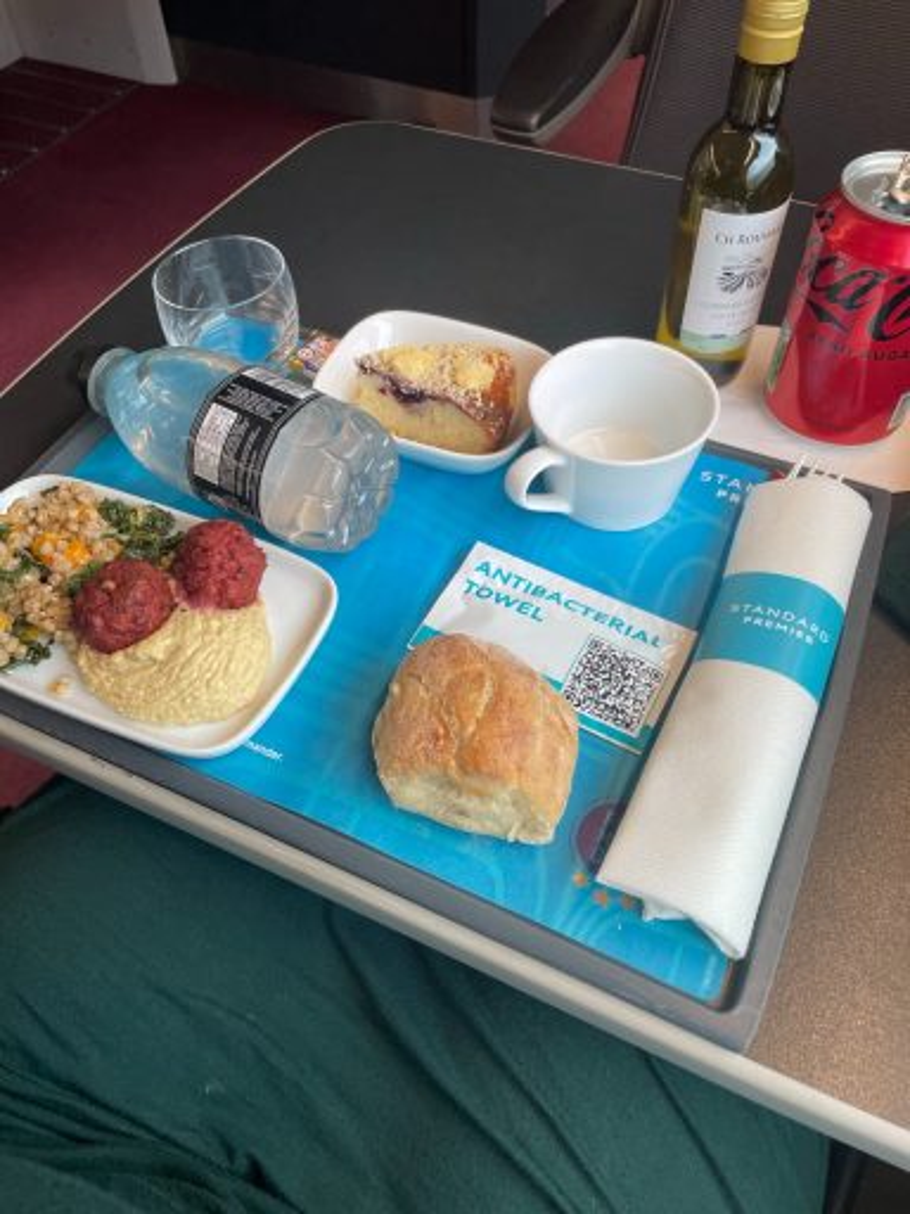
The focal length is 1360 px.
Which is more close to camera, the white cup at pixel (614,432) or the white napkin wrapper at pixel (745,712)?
the white napkin wrapper
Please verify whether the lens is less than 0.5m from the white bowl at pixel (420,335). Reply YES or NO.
NO
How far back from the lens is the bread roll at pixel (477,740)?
0.487m
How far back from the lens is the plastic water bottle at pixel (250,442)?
0.551m
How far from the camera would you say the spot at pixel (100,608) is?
0.518m
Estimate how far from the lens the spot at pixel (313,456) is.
0.582m
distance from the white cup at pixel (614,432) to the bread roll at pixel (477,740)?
0.176m
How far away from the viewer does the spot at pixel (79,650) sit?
0.531m
